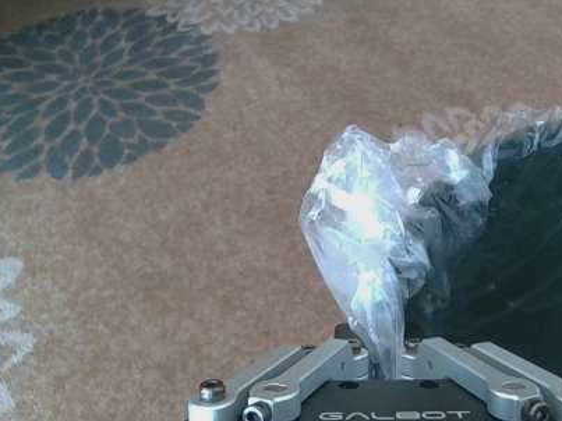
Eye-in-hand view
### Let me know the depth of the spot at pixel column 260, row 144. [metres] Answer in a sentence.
The distance from the camera to the spot at pixel column 260, row 144 is 0.72 metres.

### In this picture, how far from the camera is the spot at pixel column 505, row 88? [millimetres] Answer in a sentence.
The spot at pixel column 505, row 88 sits 753 millimetres from the camera.

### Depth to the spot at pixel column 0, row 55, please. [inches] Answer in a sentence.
Along the camera's viewing axis, the spot at pixel column 0, row 55 is 34 inches out.

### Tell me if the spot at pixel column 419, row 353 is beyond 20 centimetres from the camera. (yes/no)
no

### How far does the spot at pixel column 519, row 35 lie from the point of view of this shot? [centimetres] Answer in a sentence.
The z-distance from the camera to the spot at pixel column 519, row 35 is 83 centimetres.

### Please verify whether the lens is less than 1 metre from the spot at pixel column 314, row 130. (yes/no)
yes

